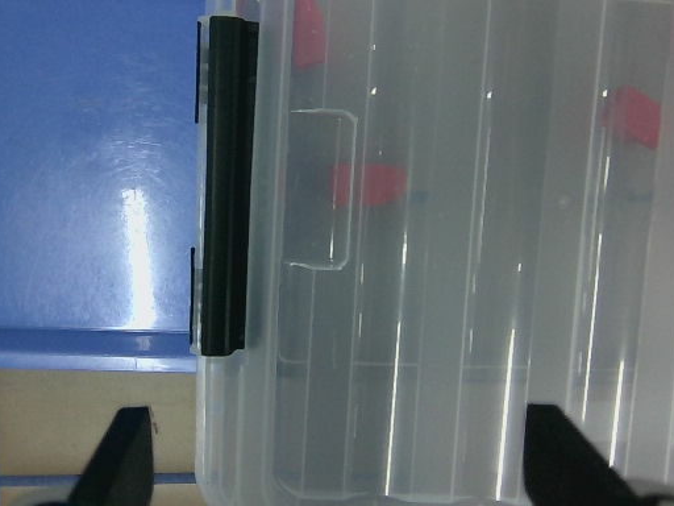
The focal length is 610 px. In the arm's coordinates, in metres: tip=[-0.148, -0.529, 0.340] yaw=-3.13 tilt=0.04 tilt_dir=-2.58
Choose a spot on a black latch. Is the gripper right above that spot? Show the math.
Black latch: pixel (233, 37)
Going straight down, the gripper lands at: (296, 227)
Error right in the picture ≈ -0.037 m
Error up in the picture ≈ 0.123 m
Picture right, in the arm's axes = (cos(yaw), sin(yaw)) = (cos(-3.13), sin(-3.13)) = (-1.000, -0.012)
Picture up, in the arm's axes = (-sin(yaw), cos(yaw)) = (0.012, -1.000)
Move = error right × picture right + error up × picture up = -0.037 × (-1.000, -0.012) + 0.123 × (0.012, -1.000) = (0.038, -0.123) m
Goal = tip + move = (-0.148, -0.529) + (0.038, -0.123) = (-0.110, -0.652) m
Length of the move = √(0.038² + (-0.123)²) = 0.129 m
Lined up (within 0.02 m)? 0.129 ≥ 0.02, so no
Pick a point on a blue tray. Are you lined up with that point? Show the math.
Blue tray: pixel (49, 133)
Going straight down, the gripper lands at: (296, 227)
Error right in the picture ≈ -0.195 m
Error up in the picture ≈ 0.078 m
Picture right, in the arm's axes = (cos(yaw), sin(yaw)) = (cos(-3.13), sin(-3.13)) = (-1.000, -0.012)
Picture up, in the arm's axes = (-sin(yaw), cos(yaw)) = (0.012, -1.000)
Move = error right × picture right + error up × picture up = -0.195 × (-1.000, -0.012) + 0.078 × (0.012, -1.000) = (0.196, -0.076) m
Goal = tip + move = (-0.148, -0.529) + (0.196, -0.076) = (0.048, -0.605) m
Length of the move = √(0.196² + (-0.076)²) = 0.210 m
Lined up (within 0.02 m)? 0.210 ≥ 0.02, so no
